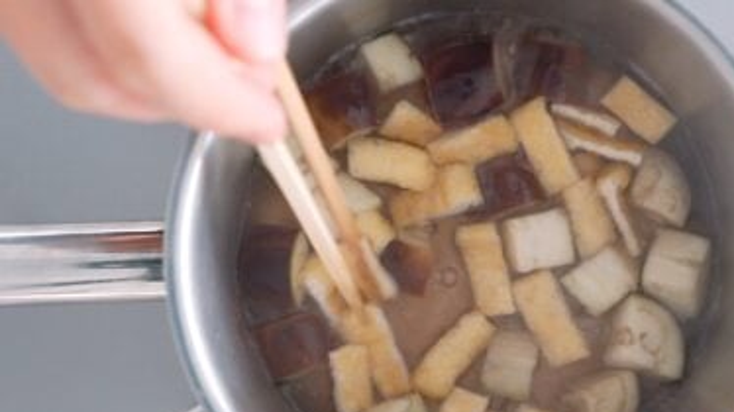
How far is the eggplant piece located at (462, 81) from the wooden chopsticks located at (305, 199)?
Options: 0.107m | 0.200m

0.107m

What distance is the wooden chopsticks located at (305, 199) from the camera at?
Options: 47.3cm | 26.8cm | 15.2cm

47.3cm

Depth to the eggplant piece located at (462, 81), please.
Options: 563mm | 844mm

563mm

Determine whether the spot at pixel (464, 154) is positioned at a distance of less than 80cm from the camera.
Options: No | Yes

Yes

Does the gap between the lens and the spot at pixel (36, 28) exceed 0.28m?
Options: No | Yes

Yes

